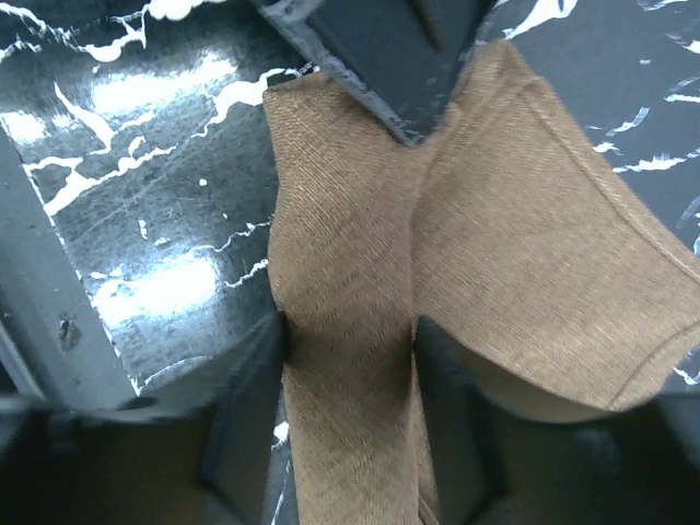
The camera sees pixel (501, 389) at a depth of 8.2cm.
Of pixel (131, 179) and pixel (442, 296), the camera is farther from pixel (442, 296).
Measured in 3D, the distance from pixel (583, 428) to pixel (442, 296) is 13.3cm.
